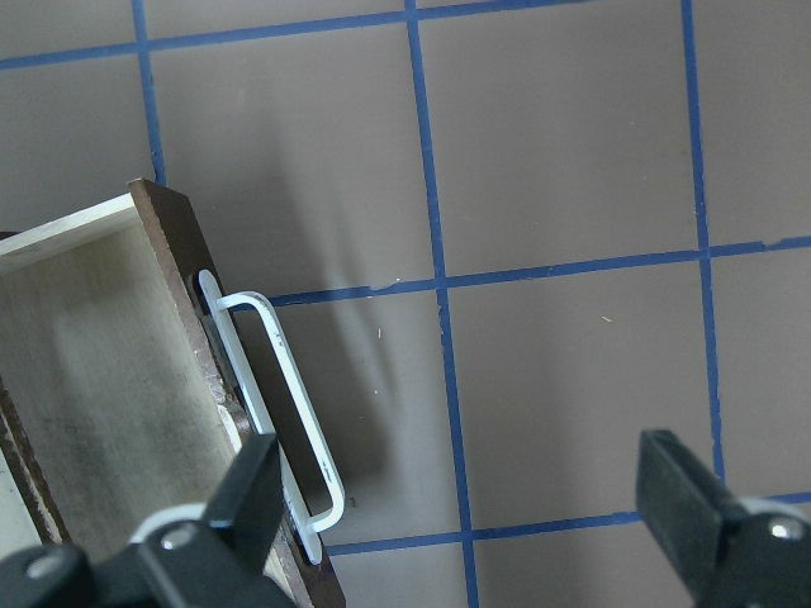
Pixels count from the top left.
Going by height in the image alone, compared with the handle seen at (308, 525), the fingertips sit higher.
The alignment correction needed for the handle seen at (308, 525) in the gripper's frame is 0.088 m left and 0.157 m down.
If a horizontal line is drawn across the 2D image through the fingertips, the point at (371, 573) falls below it.
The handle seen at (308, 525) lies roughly 0.275 m from the fingertips.
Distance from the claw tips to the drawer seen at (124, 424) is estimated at 0.337 m.
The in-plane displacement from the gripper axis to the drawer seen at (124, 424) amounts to 0.220 m left and 0.099 m down.
